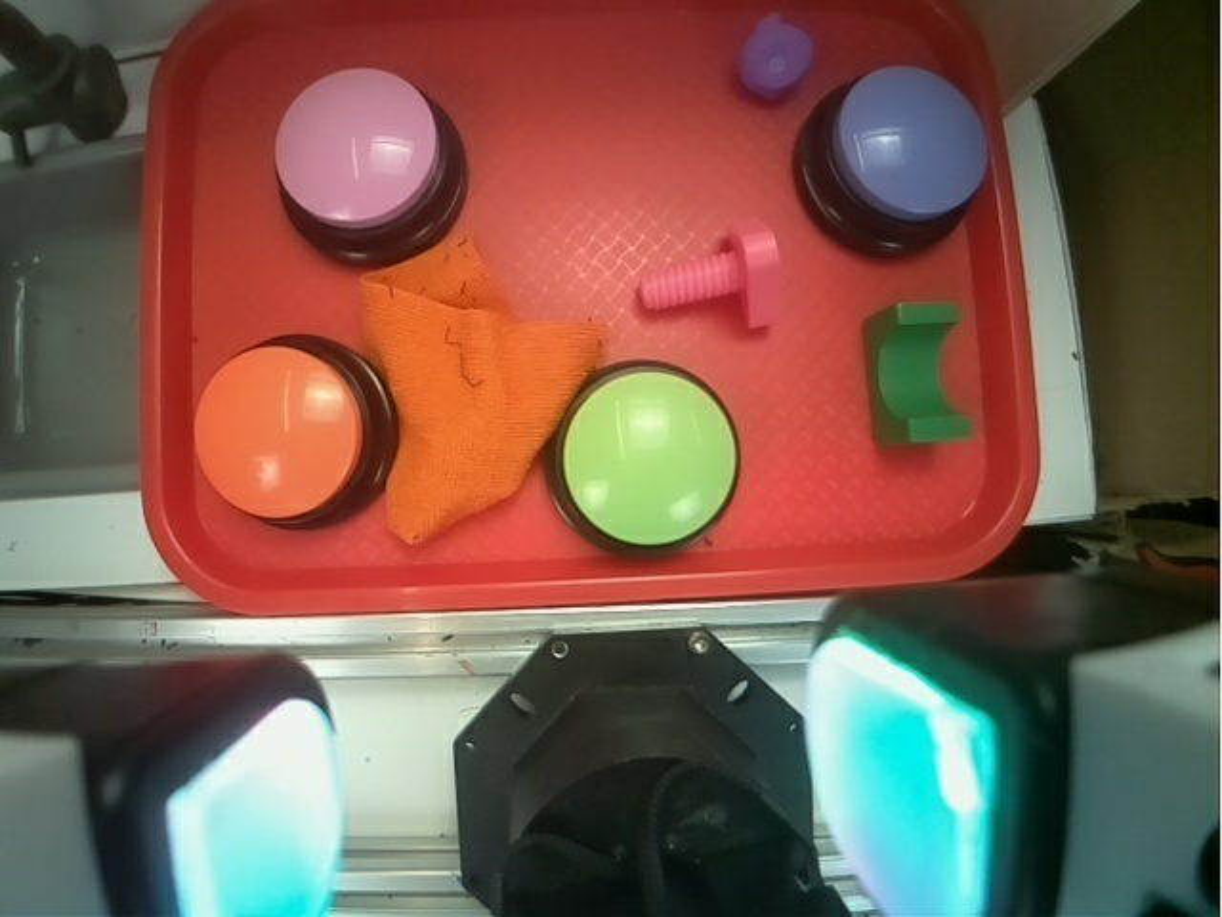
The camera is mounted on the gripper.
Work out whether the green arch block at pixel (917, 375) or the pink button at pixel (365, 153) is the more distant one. The green arch block
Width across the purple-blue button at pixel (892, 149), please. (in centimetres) 6.9 centimetres
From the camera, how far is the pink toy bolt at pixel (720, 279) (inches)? 10.3 inches
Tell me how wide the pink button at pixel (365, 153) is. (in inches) 2.5 inches
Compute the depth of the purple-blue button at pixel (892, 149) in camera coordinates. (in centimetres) 25.5 centimetres
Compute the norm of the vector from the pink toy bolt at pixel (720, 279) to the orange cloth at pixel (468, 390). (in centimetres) 11.5 centimetres
